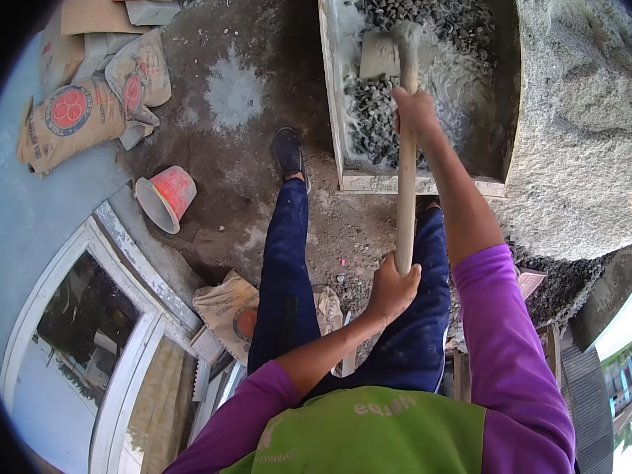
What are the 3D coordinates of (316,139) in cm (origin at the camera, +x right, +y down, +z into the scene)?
(-0.3, -34.6, 82.0)

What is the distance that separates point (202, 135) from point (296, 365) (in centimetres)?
93.5

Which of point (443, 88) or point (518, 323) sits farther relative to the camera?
point (443, 88)

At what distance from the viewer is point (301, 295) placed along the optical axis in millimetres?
558

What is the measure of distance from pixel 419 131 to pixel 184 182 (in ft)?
3.055

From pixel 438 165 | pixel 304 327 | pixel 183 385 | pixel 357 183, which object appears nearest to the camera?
pixel 438 165

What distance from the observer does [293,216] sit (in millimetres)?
741

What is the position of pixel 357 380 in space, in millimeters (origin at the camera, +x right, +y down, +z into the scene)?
(86, 321, 468)

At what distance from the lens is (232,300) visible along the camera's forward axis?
1.301 metres

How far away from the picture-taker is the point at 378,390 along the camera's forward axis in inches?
9.99

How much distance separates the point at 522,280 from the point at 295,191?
125.9cm

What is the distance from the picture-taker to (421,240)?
2.610ft

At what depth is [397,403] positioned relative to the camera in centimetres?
21.9

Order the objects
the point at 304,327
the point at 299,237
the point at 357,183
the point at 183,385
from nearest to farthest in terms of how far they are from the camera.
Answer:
the point at 304,327
the point at 357,183
the point at 299,237
the point at 183,385

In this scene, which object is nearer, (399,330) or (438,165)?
(438,165)

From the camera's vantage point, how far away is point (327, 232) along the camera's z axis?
1.080m

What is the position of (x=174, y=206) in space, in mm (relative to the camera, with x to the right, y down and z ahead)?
(-582, -130, 868)

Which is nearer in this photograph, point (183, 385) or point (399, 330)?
point (399, 330)

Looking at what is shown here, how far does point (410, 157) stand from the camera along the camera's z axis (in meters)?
0.395

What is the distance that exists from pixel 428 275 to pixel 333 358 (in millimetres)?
420

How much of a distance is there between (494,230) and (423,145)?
0.603 ft

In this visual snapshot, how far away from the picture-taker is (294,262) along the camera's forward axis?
0.630 metres

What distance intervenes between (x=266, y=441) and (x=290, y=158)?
0.794m
